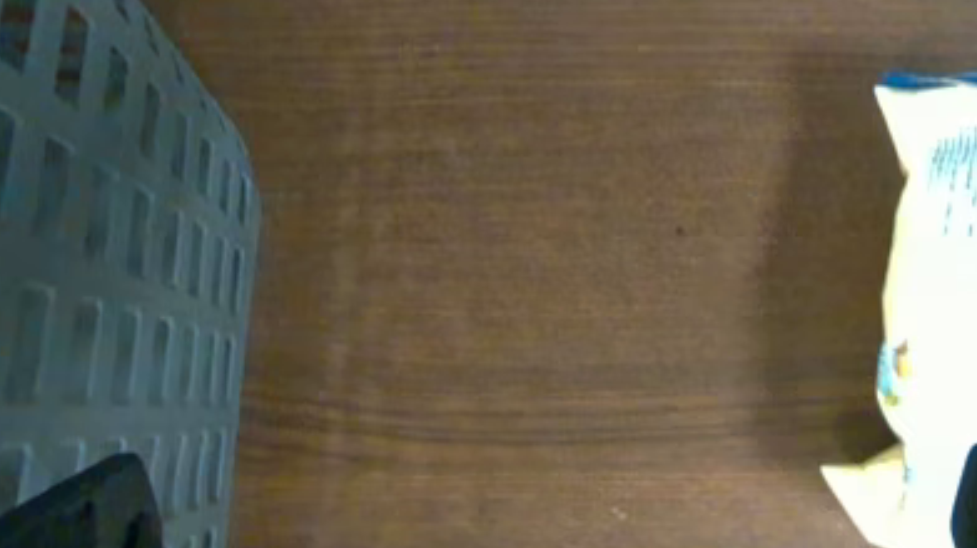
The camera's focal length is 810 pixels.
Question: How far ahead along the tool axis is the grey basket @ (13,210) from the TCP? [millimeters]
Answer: 85 millimetres or so.

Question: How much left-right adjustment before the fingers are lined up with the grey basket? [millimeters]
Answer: It comes to 118 millimetres left.

